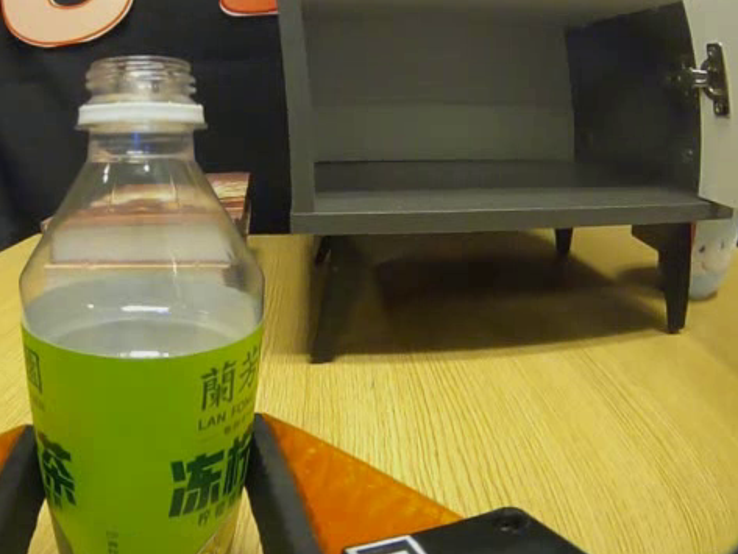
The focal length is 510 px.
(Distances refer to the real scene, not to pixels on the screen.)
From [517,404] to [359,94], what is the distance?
0.39 metres

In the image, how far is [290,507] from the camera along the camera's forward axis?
10.6cm

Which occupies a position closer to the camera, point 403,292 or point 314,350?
point 314,350

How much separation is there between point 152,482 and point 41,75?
0.85 meters

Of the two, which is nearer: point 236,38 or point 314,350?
point 314,350

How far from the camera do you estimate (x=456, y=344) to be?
439 mm

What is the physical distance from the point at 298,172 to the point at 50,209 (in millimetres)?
677

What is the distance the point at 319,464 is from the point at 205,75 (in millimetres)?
731

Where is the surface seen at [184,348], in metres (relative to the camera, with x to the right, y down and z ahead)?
(-0.037, 0.018, 0.098)

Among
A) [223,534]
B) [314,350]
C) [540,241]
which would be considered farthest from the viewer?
[540,241]

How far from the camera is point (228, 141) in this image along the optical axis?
0.73 m

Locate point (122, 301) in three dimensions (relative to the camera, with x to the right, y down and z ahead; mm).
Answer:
(-50, 7, 93)

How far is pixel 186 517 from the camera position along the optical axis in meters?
0.11

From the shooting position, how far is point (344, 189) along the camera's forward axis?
41.8cm

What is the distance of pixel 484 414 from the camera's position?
0.34 metres

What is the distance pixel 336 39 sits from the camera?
49.6cm

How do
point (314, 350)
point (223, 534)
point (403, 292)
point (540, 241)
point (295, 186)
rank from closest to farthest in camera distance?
point (223, 534), point (295, 186), point (314, 350), point (403, 292), point (540, 241)

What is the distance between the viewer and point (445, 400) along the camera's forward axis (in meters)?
0.36

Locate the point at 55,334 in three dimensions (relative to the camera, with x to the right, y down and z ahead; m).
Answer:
(-0.064, 0.016, 0.089)

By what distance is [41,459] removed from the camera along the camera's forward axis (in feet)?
0.34

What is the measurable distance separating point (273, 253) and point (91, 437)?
1.900ft

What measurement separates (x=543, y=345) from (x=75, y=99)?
0.79m

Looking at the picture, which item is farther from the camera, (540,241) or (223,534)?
(540,241)
